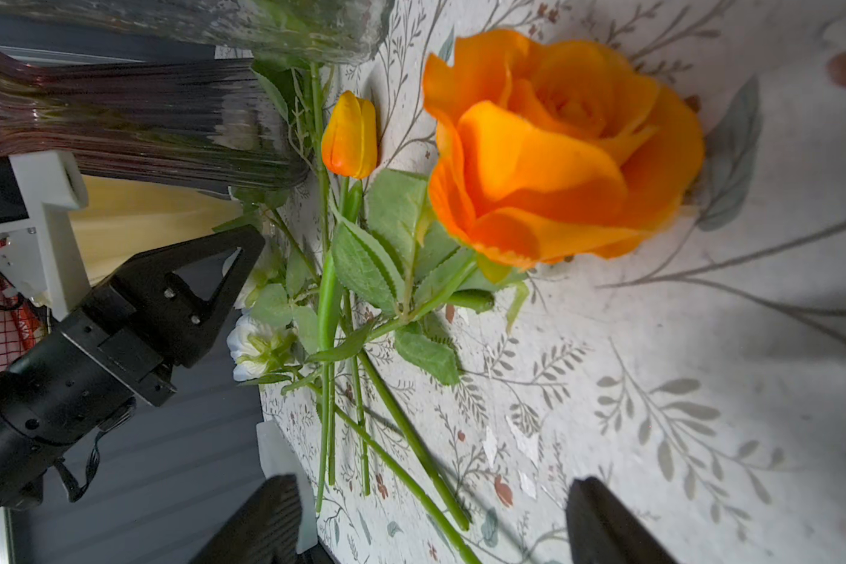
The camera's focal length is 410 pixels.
<question>How far forward must the end effector still travel before its fingertips draw even with the green stem seen at column 451, row 534?
1) 13 centimetres
2) 7 centimetres</question>
<answer>2</answer>
<question>Exercise: find the lateral displacement from the fingertips to the orange rose seen at column 569, row 143.
1) left 3 centimetres
2) right 3 centimetres</question>
<answer>2</answer>
<question>to get to the orange tulip seen at column 351, row 132, which way does the gripper go and how far on each axis
1) right 5 centimetres, down 5 centimetres, forward 18 centimetres
2) right 5 centimetres, up 5 centimetres, forward 18 centimetres
3) left 5 centimetres, up 5 centimetres, forward 18 centimetres
4) left 5 centimetres, down 5 centimetres, forward 18 centimetres</question>
<answer>3</answer>
<question>sideways and vertical correction to aim the gripper at the green stem seen at column 451, row 534?
1) right 1 centimetre, down 13 centimetres
2) right 1 centimetre, up 13 centimetres</question>
<answer>1</answer>
<question>How far do you have to raise or lower the gripper, in its own frame, to point straight at the orange rose seen at column 569, row 143?
1) down 7 centimetres
2) up 7 centimetres</question>
<answer>2</answer>
